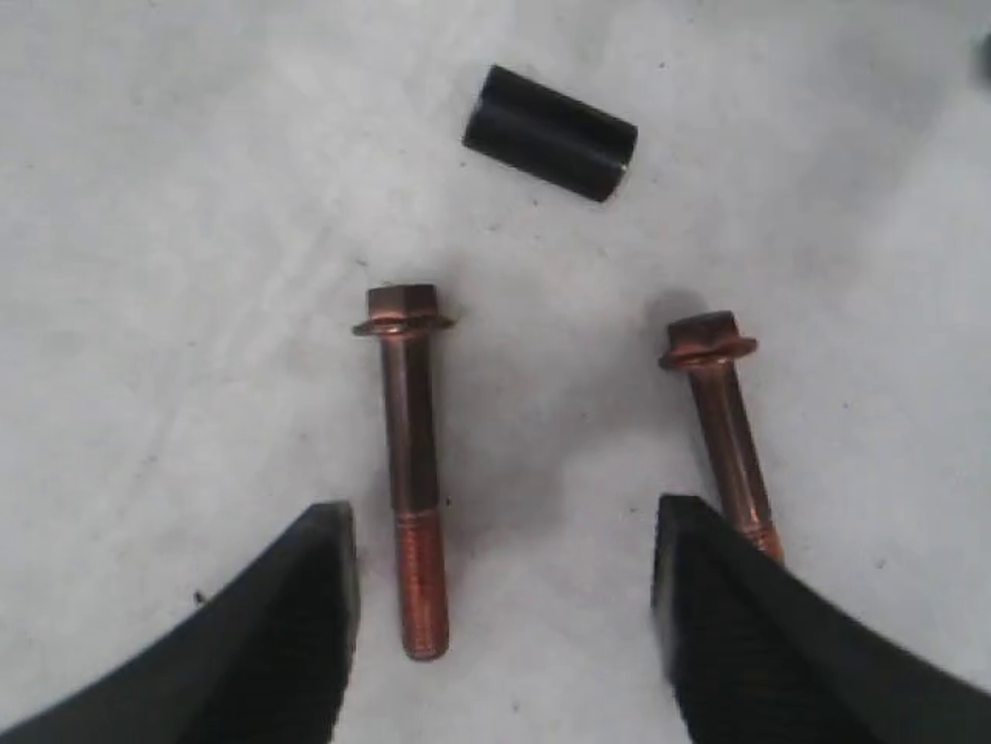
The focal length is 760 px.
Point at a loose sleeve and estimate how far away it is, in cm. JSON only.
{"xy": [548, 132], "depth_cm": 15.4}
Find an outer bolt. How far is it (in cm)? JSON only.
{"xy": [725, 427], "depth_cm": 15.5}
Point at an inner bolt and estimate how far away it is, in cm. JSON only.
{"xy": [409, 464], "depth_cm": 14.3}
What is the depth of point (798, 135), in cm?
17.3
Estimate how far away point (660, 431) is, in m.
0.16
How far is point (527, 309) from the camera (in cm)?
16.0
